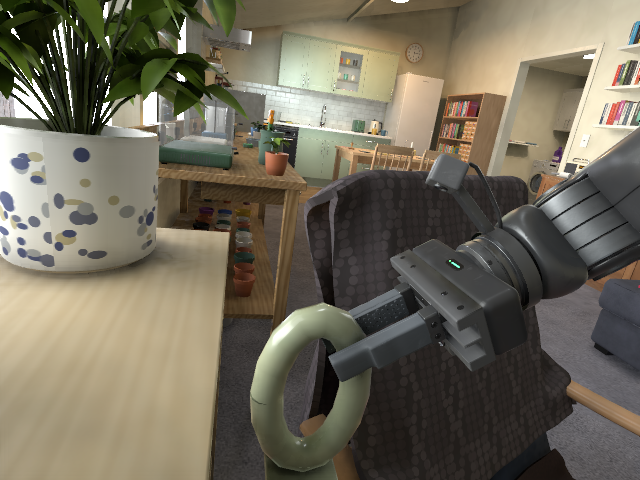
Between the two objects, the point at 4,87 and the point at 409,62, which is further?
the point at 409,62

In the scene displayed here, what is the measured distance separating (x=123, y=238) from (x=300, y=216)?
3.656 m

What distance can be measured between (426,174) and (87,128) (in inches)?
21.07

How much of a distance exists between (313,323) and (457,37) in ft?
23.130

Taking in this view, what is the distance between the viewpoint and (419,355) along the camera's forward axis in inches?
25.87

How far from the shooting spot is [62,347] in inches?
12.05

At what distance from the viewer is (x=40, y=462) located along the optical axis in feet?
0.692

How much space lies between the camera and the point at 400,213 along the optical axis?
2.123 feet

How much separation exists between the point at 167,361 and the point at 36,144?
25.4 cm

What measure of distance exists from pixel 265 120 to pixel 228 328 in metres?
4.247

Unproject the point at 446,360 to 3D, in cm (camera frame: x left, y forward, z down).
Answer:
(-23.3, 69.7, 22.2)

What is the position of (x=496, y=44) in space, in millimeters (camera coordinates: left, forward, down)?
(-2393, 5130, -2650)

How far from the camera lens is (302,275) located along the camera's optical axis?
2.556 m

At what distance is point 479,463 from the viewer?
0.719m

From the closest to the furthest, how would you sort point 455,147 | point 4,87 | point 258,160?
point 4,87 < point 258,160 < point 455,147

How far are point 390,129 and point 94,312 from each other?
20.429 feet

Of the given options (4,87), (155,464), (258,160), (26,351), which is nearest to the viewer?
(155,464)

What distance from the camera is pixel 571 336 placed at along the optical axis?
7.280 ft

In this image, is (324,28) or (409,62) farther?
(409,62)

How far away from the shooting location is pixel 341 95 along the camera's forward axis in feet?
19.552

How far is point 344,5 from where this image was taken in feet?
16.371

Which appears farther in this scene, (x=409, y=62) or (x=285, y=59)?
(x=409, y=62)

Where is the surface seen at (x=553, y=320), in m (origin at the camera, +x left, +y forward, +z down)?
(-1.480, 2.399, 0.510)
